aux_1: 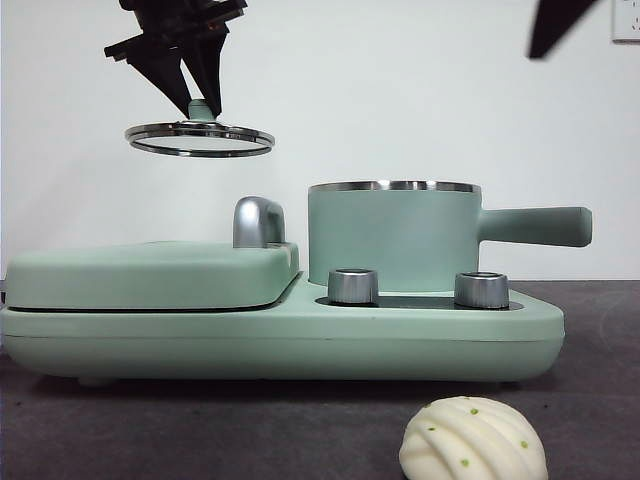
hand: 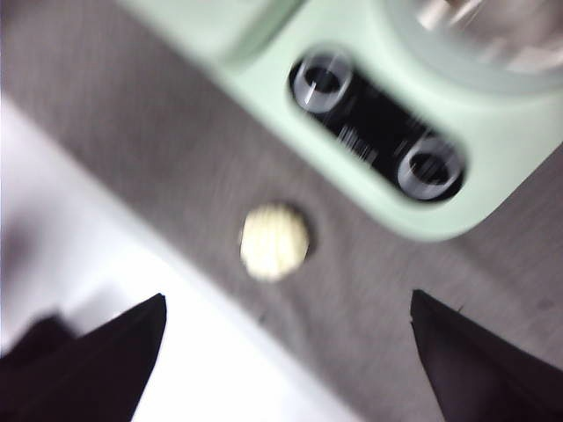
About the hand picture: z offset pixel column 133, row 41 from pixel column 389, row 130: 3.3 inches
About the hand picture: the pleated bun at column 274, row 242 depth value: 11.8 inches
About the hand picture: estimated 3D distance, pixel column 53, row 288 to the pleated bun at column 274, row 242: 8.9 inches
